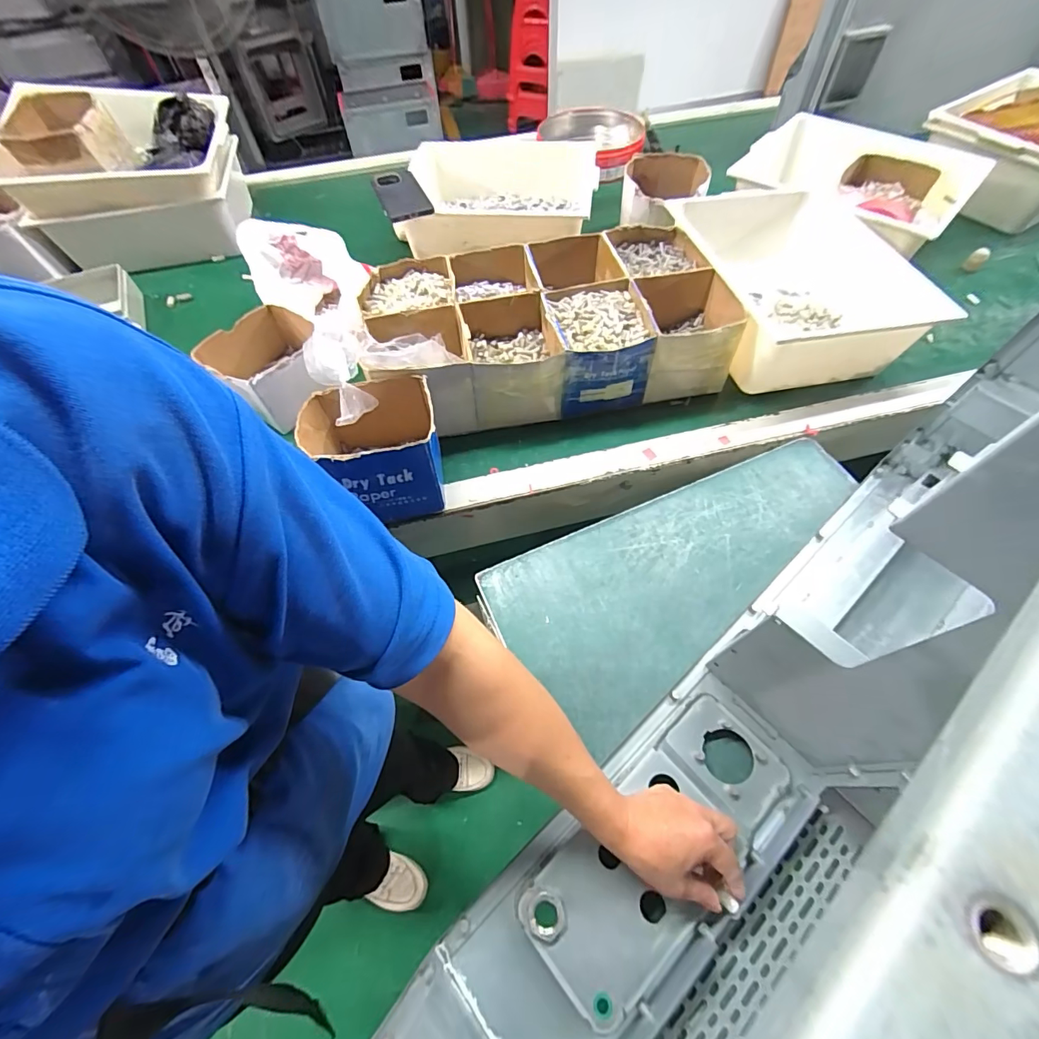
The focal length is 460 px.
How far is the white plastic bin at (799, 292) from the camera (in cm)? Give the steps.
Endpoints: (668, 203), (965, 317)
True span ≈ 51.9 cm
Apparent span = √((965 − 668)² + (317 − 203)²) = 318 px
Distance = focal length × true span ÷ apparent span = 460 × 51.9 ÷ 318 = 75.1 cm
